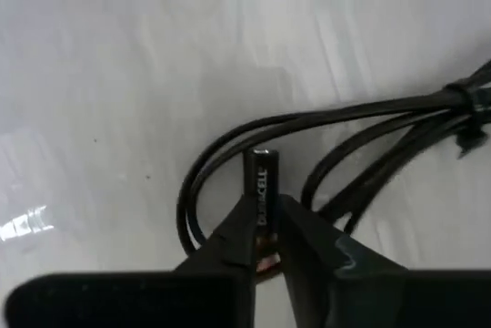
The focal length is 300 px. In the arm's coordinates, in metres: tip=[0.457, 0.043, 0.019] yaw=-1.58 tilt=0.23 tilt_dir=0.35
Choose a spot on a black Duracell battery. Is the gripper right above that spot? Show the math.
Black Duracell battery: pixel (260, 178)
Where the gripper would land: (270, 198)
Gap right in the image ~ -0.004 m
Gap up in the image ~ 0.012 m
Image right, in the arm's axes = (cos(yaw), sin(yaw)) = (cos(-1.58), sin(-1.58)) = (-0.009, -1.000)
Image up, in the arm's axes = (-sin(yaw), cos(yaw)) = (1.000, -0.009)
Move = gap right * image right + gap up * image up = -0.004 * (-0.009, -1.000) + 0.012 * (1.000, -0.009) = (0.012, 0.004) m
Goal = tip + move = (0.457, 0.043) + (0.012, 0.004) = (0.469, 0.047) m
Distance to move = sqrt(0.012**2 + 0.004**2) = 0.013 m
Lined up (within 0.02 m)? 0.013 < 0.02, so yes
